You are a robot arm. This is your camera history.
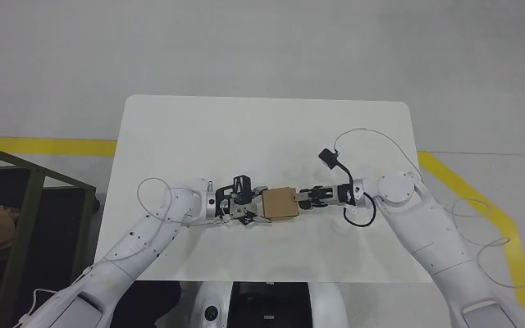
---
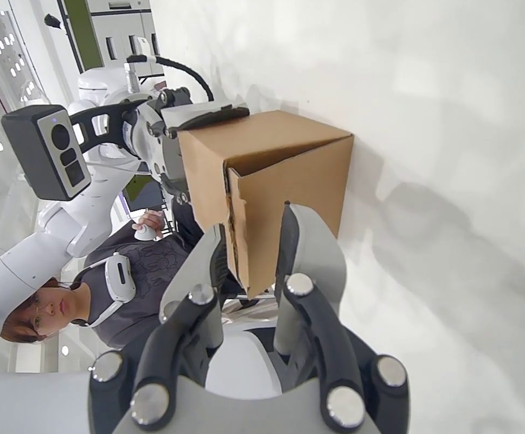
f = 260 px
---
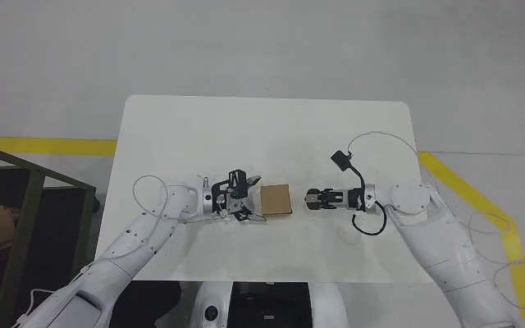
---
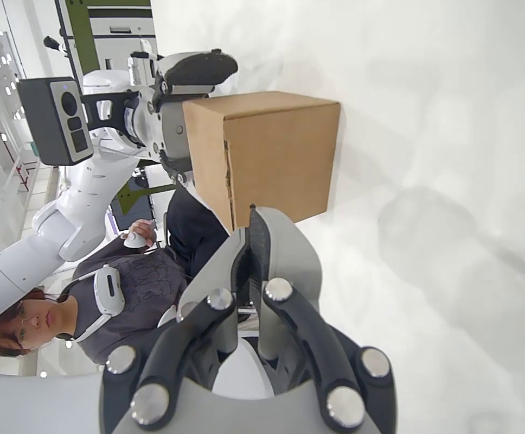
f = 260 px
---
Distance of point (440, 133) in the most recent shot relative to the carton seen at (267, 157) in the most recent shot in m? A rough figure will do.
Straight-line distance, the carton seen at (267, 157) in the most recent shot to point (440, 133) in the most recent shot: 0.09 meters.

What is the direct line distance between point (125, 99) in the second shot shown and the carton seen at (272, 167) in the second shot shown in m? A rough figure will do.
The segment joining point (125, 99) in the second shot shown and the carton seen at (272, 167) in the second shot shown has a length of 0.22 meters.

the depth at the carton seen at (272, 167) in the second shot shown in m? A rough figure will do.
The estimated depth of the carton seen at (272, 167) in the second shot shown from the camera is 0.12 meters.

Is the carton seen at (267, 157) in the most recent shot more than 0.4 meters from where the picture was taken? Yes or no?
no

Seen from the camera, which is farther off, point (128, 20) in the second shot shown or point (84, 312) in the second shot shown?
Of point (128, 20) in the second shot shown and point (84, 312) in the second shot shown, the more distant from the viewpoint is point (128, 20) in the second shot shown.

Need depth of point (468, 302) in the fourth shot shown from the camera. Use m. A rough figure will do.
Seen from the camera, point (468, 302) in the fourth shot shown lies at a depth of 0.13 meters.

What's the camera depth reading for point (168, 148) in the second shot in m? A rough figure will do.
From the lens, point (168, 148) in the second shot is about 0.22 meters away.

